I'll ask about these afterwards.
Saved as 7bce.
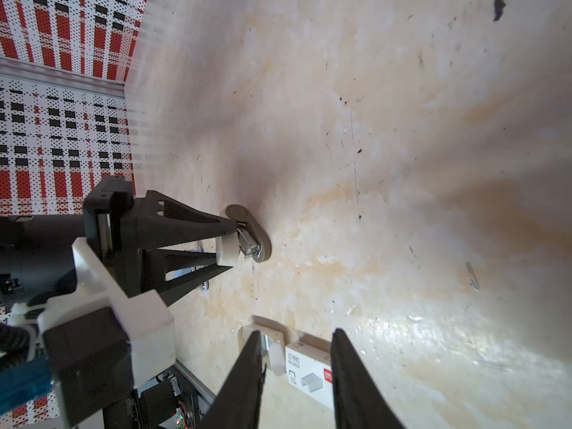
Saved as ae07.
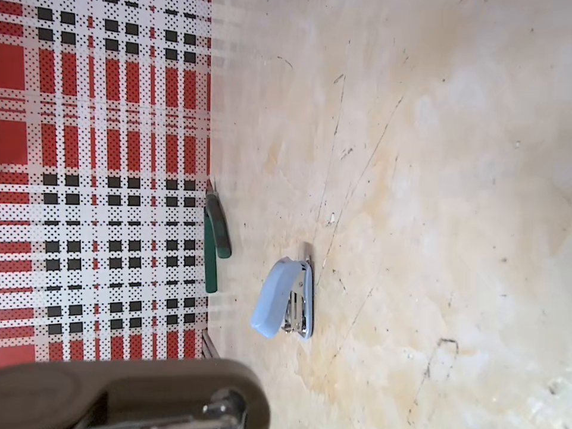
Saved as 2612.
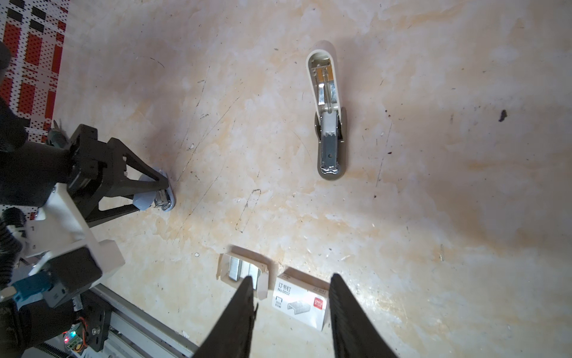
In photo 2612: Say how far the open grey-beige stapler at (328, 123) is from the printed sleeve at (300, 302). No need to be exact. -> roughly 164 mm
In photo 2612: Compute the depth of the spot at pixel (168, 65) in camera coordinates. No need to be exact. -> About 327 mm from the camera.
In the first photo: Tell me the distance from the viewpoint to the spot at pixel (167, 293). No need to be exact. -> The spot at pixel (167, 293) sits about 192 mm away.
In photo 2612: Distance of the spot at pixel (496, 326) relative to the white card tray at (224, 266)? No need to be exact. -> Looks like 252 mm.
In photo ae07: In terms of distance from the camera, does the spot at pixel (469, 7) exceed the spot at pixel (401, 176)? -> No
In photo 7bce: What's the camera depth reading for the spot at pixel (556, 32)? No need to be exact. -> 87 mm from the camera.
